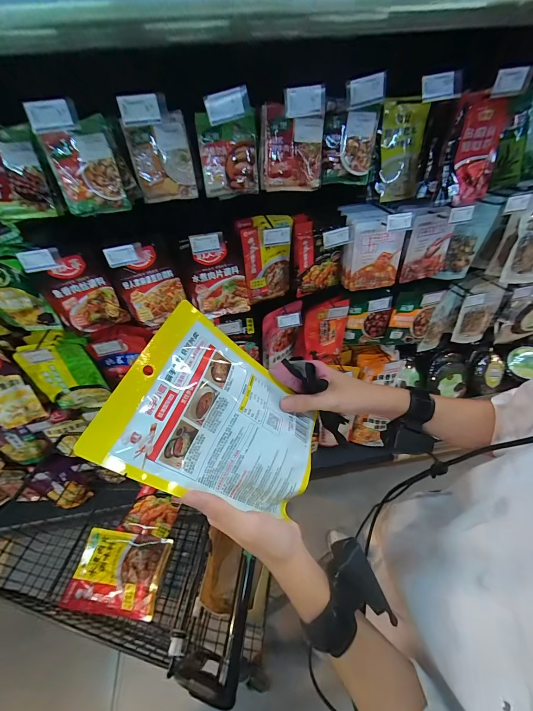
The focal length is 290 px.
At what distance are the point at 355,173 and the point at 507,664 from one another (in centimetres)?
79.0

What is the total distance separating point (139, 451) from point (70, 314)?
2.388 feet

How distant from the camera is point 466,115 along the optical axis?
64.1 cm

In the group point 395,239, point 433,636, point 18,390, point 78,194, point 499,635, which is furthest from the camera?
point 18,390

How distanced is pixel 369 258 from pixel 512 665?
2.770 feet

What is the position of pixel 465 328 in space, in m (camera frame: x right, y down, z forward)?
(0.805, -0.110, 1.157)

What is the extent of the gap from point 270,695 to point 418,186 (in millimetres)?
1726

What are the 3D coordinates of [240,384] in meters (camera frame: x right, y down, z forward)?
(-0.029, 0.033, 0.321)

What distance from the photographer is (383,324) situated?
1.031m

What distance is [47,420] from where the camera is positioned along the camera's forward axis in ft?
3.419

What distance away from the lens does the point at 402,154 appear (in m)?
0.732

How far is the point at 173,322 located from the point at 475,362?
1.443 metres

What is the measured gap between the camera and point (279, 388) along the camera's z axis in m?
0.363

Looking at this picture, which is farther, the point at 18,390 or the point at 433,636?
the point at 18,390

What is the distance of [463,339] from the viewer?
1.180m

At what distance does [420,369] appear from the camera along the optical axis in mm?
1322

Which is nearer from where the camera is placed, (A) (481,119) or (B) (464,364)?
(A) (481,119)

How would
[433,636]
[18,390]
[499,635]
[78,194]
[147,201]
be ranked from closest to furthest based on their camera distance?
1. [499,635]
2. [433,636]
3. [78,194]
4. [147,201]
5. [18,390]

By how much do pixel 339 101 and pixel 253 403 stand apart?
664 millimetres

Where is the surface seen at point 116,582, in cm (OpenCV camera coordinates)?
(-37.2, 56.4, 70.8)

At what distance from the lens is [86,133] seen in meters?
0.561

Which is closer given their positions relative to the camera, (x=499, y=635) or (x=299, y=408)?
(x=499, y=635)

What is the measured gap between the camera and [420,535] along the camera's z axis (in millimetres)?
404
